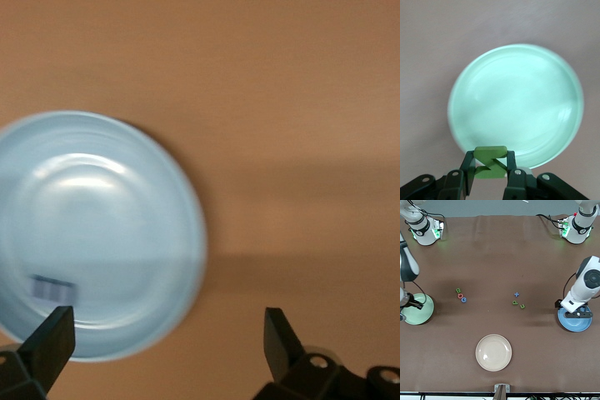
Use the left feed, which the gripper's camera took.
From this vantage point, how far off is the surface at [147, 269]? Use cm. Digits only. 26.7
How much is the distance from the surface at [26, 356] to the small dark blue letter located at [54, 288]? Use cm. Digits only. 17.0
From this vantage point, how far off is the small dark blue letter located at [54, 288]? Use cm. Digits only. 26.8
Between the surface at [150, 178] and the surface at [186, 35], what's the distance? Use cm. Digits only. 11.4
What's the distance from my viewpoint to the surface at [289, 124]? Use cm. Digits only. 25.5
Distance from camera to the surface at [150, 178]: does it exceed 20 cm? yes
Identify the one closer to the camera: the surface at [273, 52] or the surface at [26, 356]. surface at [26, 356]
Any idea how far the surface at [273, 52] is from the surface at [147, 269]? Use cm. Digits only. 19.8
